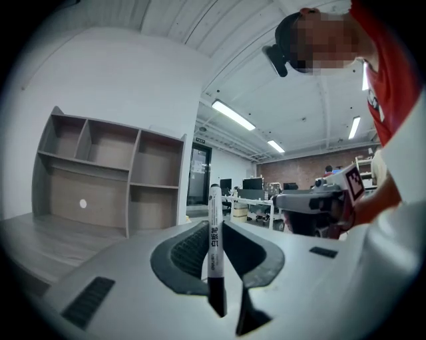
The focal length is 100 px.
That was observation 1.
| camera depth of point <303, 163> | 354 cm. |
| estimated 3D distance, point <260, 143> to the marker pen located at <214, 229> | 417 cm. |
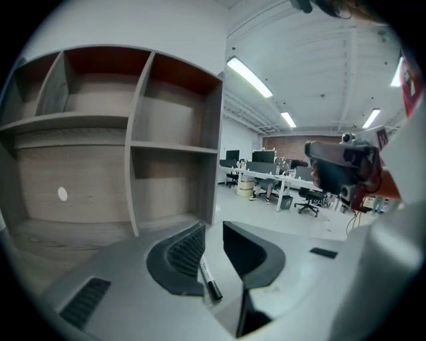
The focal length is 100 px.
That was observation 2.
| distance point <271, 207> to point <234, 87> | 305 cm. |
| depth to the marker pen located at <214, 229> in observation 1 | 10 cm. |
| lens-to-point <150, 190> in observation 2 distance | 33 cm. |
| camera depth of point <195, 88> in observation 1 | 83 cm. |
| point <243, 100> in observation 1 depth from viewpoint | 192 cm. |
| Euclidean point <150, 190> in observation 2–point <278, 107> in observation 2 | 367 cm. |
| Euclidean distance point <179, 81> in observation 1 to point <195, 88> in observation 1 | 18 cm. |
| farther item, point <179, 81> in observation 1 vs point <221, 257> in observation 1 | Point <179, 81> in observation 1. |
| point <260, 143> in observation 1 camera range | 367 cm. |
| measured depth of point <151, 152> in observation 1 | 56 cm. |
